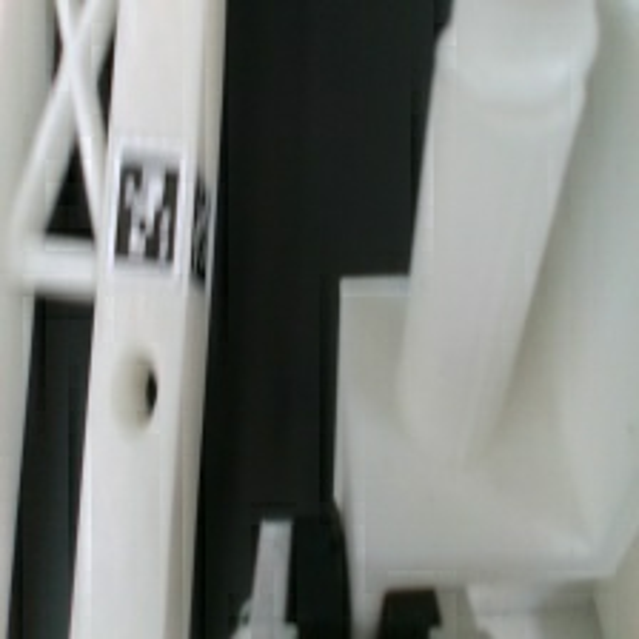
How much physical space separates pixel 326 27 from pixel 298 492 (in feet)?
0.355

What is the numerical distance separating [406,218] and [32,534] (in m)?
0.163

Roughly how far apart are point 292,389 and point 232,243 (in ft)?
0.135

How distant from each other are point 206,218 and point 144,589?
76mm

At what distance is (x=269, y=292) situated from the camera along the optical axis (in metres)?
0.182

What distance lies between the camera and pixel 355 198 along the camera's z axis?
0.185 m

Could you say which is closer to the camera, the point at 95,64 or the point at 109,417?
the point at 109,417

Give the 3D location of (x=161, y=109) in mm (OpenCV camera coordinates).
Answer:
(-56, -40, 156)

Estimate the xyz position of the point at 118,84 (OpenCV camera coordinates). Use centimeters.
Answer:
(-7.1, -4.5, 15.6)

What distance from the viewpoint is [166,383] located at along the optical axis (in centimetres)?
15.1

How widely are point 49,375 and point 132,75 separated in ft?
0.252

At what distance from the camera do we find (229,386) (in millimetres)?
179

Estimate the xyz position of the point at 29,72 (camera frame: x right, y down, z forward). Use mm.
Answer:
(-111, -52, 171)

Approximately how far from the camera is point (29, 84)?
17.1cm

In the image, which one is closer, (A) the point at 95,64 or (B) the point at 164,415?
(B) the point at 164,415

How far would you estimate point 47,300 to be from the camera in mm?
181

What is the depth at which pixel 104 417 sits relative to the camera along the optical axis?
150mm

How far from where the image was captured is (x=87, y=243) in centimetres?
18.1

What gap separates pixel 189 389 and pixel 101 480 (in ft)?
0.105

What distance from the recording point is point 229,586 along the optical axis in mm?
173
